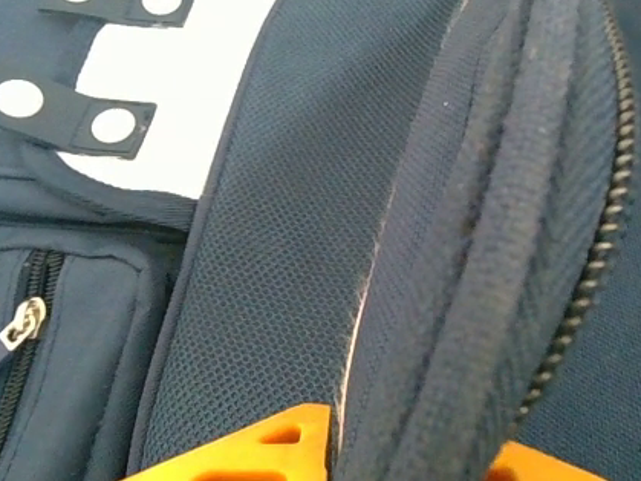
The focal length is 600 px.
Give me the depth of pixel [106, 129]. 19.6 centimeters.
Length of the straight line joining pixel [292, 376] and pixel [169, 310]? 3.8 centimeters.
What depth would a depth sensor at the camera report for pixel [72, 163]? 19.4 centimeters.
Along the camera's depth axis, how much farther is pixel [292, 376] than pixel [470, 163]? 7.8 centimeters.
